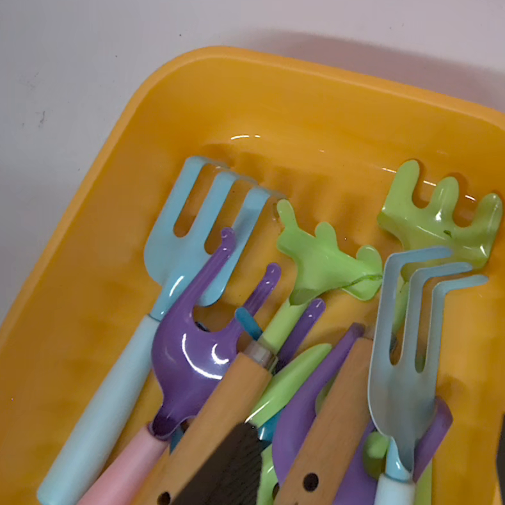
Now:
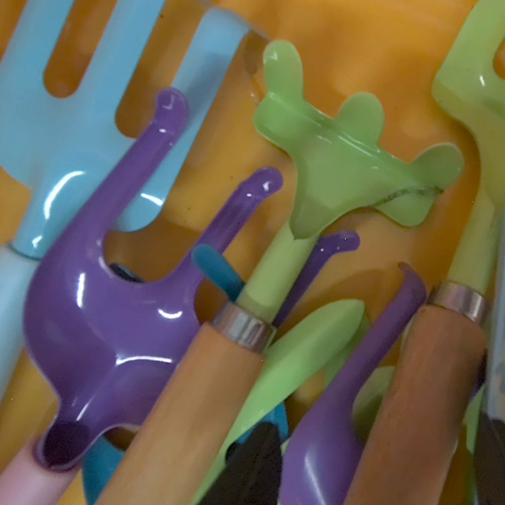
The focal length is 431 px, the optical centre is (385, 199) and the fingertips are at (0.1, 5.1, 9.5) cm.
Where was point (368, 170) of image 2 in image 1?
[333, 264]
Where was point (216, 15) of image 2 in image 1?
[255, 189]
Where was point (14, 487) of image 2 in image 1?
[139, 445]
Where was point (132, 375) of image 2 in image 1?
[203, 385]
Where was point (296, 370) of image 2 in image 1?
[293, 382]
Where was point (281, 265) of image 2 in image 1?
[283, 321]
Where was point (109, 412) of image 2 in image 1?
[188, 407]
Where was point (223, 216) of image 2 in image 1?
[254, 295]
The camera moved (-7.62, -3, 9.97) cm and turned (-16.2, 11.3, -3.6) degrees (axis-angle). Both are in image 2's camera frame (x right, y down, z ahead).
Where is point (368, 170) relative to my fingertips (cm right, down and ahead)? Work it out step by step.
Same point in image 1: (333, 264)
Lens distortion: small
Without the rotation = (333, 264) rotated by (16.2, -11.3, 3.6) degrees = (243, 135)
Parallax in x = 243 - 368 = -125 px
Pixels from centre = 243 - 385 = -142 px
Depth = (focal length · move right - pixels from centre · move ahead) / parallax = (431 · (-7.62) - (-142) · 9.97) / (-125) = (-3284.22 - (-1415.74)) / (-125) = -1868.48 / (-125) = 14.9 cm
Right of the camera = (x - centre x) · depth / focal length = (368 - 385) · 14.9 / 431 = -0.6 cm
Down from the camera = (y - centre y) · depth / focal length = (170 - 199) · 14.9 / 431 = -1.0 cm
Offset = (right, down, depth) - fingertips = (-0.6, -1.0, 14.9) - (0.1, 5.1, 9.5) = (-0.7, -6.1, 5.4) cm
Between the fingers? no
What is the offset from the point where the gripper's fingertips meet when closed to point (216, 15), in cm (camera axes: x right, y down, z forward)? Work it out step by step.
Same point in image 1: (255, 189)
Lens distortion: small
Without the rotation = (255, 189) rotated by (16.2, -11.3, 3.6) degrees = (149, 43)
Parallax in x = 149 - 216 = -67 px
Pixels from centre = 149 - 385 = -236 px
Depth = (focal length · move right - pixels from centre · move ahead) / parallax = (431 · (-7.62) - (-236) · 9.97) / (-67) = (-3284.22 - (-2352.92)) / (-67) = -931.3 / (-67) = 13.9 cm
Right of the camera ≈ -5.4 cm
Down from the camera ≈ -5.5 cm
Offset = (right, down, depth) - fingertips = (-5.4, -5.5, 13.9) - (0.1, 5.1, 9.5) = (-5.5, -10.6, 4.4) cm
Between the fingers? no
